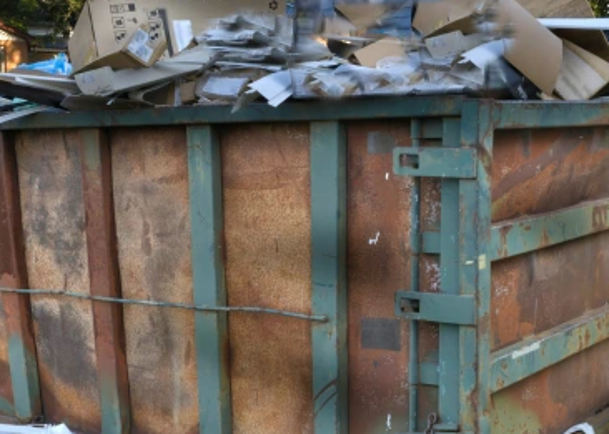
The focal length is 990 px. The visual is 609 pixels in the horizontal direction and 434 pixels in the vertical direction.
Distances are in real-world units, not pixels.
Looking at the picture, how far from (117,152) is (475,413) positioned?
1.68 metres

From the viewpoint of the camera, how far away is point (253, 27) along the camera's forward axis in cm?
408

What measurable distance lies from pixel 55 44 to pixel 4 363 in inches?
886

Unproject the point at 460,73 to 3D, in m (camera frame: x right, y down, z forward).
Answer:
(0.50, -0.47, 3.31)

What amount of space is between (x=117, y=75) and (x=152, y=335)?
103 cm

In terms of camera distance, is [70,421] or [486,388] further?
[70,421]

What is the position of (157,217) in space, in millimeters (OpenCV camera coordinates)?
(-570, 0, 3799)

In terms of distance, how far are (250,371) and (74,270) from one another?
93cm

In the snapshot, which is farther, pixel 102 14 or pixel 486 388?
pixel 102 14

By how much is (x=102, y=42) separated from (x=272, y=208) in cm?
111

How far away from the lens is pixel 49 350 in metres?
4.24

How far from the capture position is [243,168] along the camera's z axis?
3584 mm

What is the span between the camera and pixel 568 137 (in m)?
3.79

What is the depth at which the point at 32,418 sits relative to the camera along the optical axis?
4291 millimetres

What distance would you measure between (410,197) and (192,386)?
1.18 m

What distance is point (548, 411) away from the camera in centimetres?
383

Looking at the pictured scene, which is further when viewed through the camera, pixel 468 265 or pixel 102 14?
pixel 102 14

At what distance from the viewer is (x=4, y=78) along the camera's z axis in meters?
3.84

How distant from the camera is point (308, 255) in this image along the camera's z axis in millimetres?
3491

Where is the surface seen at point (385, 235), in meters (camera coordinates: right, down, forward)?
(0.27, 0.06, 3.37)

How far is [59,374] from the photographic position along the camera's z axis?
423 centimetres
